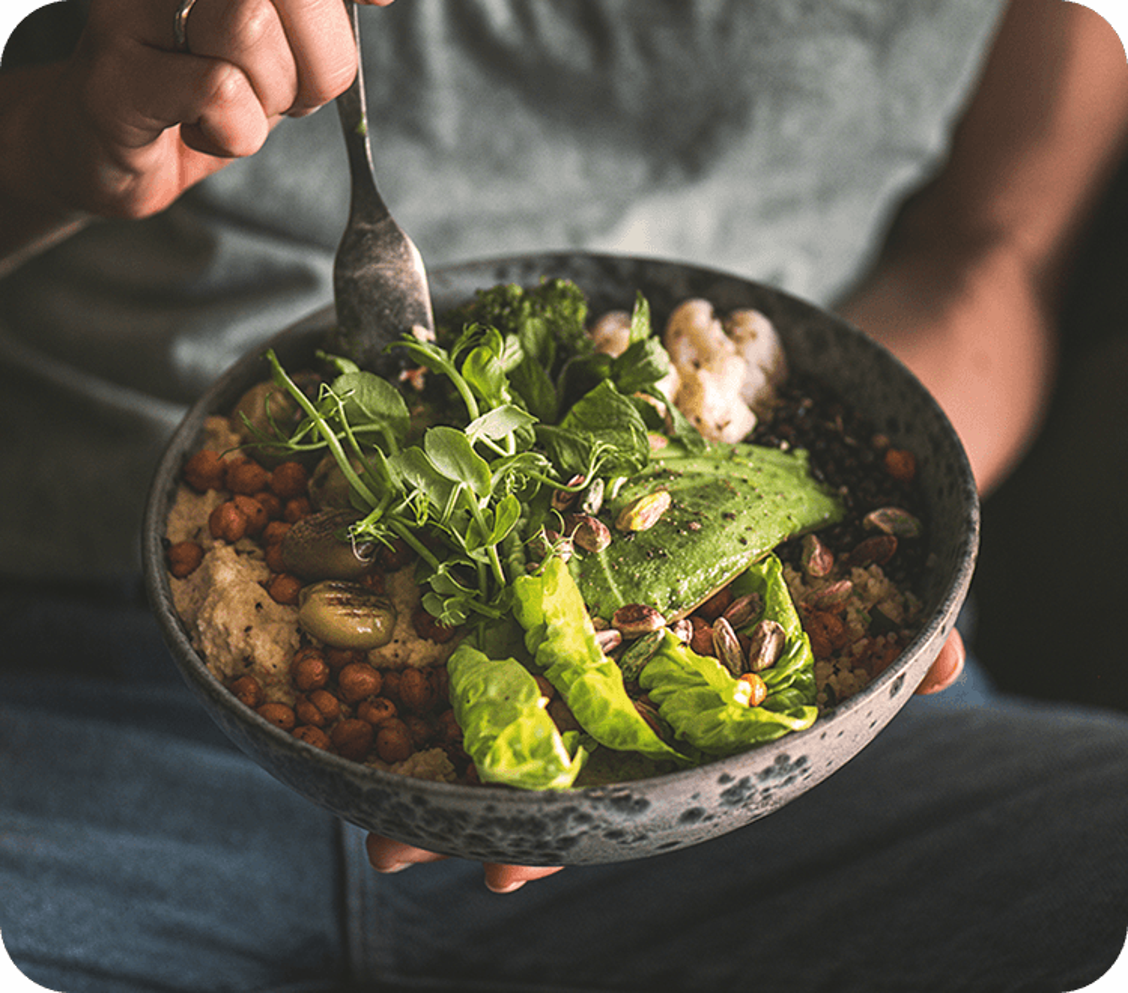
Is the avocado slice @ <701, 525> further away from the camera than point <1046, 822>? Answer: No.
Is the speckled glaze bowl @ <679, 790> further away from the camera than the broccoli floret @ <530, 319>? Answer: No.
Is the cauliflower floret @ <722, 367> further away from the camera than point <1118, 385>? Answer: No.
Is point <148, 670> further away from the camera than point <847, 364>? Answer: Yes.
